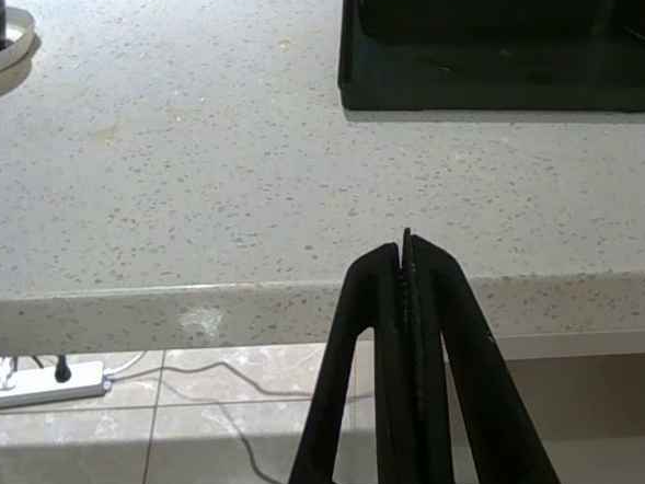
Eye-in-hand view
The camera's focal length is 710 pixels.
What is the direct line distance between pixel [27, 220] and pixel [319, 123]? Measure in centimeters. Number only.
16.7

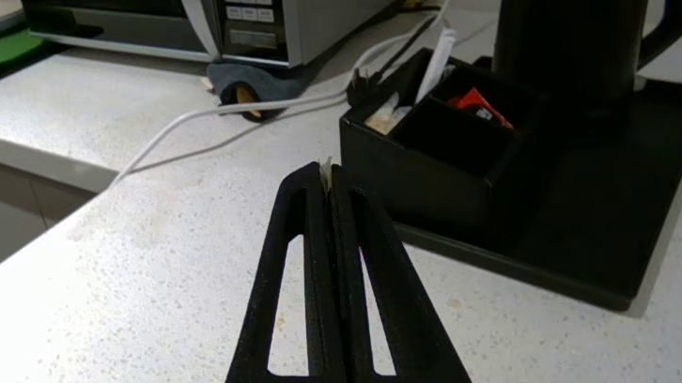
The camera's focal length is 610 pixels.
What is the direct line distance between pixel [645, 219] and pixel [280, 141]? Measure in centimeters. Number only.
33.4

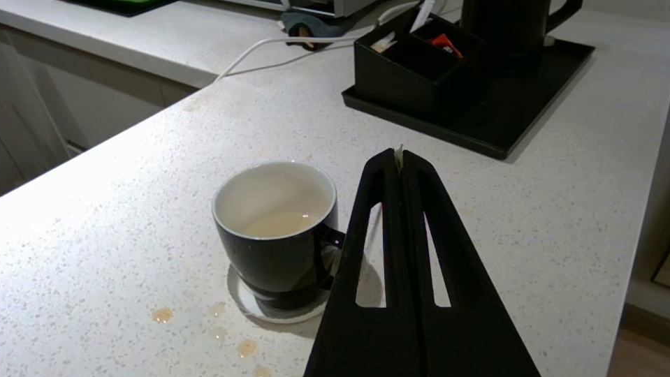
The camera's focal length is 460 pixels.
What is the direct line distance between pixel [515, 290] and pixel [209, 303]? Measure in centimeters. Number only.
25.9

